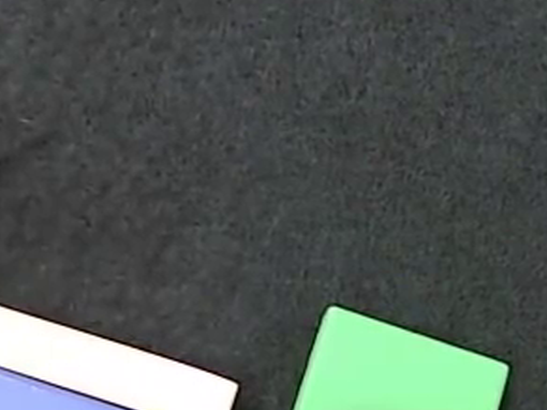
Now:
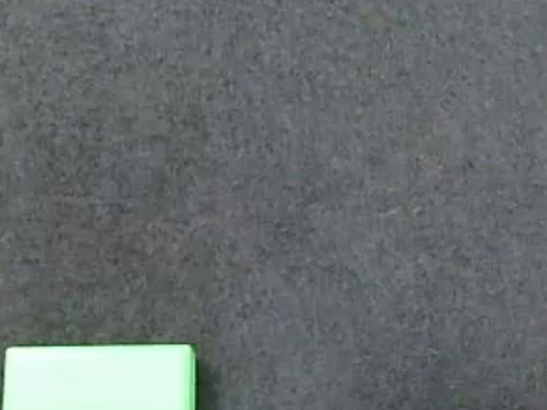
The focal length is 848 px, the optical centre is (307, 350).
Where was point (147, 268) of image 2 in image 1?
[470, 270]
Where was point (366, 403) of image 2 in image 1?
out of view
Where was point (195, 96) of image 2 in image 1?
out of view
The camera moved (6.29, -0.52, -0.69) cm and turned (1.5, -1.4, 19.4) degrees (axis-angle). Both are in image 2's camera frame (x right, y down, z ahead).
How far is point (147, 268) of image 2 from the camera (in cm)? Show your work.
Match in image 1: (470, 270)
Lens distortion: small
Corrected for the turn = (470, 270) rotated by (-1.5, 1.4, -19.4) degrees = (458, 239)
Disparity in x = 458 - 147 = 311 px
Pixels from centre = 458 - 307 = 151 px
Depth = (focal length * move right - pixels from centre * move ahead) / disparity = (848 * 6.29 - 151 * (-0.69)) / 311 = (5333.92 - (-104.19)) / 311 = 5438.11 / 311 = 17.5 cm
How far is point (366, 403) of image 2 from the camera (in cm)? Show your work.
Match in image 1: out of view, so can't triangulate
Depth: about 17.0 cm
